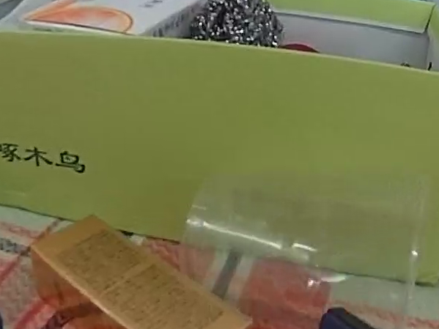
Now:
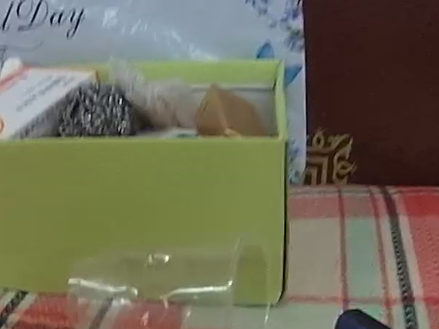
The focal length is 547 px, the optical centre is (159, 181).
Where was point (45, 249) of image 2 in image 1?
[169, 182]
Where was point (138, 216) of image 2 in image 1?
[303, 154]
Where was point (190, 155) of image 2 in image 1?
[385, 86]
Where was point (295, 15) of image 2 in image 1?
out of view
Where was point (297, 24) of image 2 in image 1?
out of view
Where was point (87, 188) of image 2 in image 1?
[243, 110]
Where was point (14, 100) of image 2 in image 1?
out of view
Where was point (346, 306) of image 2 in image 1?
out of view
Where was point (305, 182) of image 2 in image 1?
hidden
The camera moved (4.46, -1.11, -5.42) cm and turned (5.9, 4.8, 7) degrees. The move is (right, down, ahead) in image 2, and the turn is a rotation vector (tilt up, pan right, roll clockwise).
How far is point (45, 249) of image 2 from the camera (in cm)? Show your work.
Match in image 1: (169, 182)
Lens distortion: small
With the camera's turn undone = (169, 182) rotated by (-5.9, -4.8, -7) degrees = (127, 240)
Parallax in x = 127 - 45 = 82 px
Pixels from centre = 127 - 159 = -32 px
Depth = (focal length * move right - pixels from centre * move ahead) / parallax = (547 * 4.46 - (-32) * (-5.42)) / 82 = (2439.62 - 173.44) / 82 = 2266.18 / 82 = 27.6 cm
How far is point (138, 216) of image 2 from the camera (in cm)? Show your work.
Match in image 1: (303, 154)
Lens distortion: small
With the camera's turn undone = (303, 154) rotated by (-5.9, -4.8, -7) degrees = (254, 196)
Parallax in x = 254 - 138 = 116 px
Pixels from centre = 254 - 159 = 95 px
Depth = (focal length * move right - pixels from centre * move ahead) / parallax = (547 * 4.46 - 95 * (-5.42)) / 116 = (2439.62 - (-514.9)) / 116 = 2954.52 / 116 = 25.5 cm
